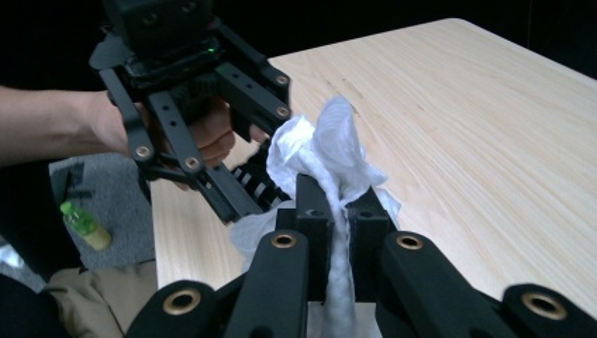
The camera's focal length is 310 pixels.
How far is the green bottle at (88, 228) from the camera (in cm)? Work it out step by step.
True size ≈ 20.3 cm
Opposite edges: (61, 204), (107, 245)
Size in pixels = √((107 - 61)² + (245 - 204)²) = 62 px
Depth = focal length × true size / size in pixels = 310 × 20.3 / 62 = 101.5 cm
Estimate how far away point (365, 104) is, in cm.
41.3
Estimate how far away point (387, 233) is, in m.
0.075
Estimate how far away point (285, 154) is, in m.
0.104
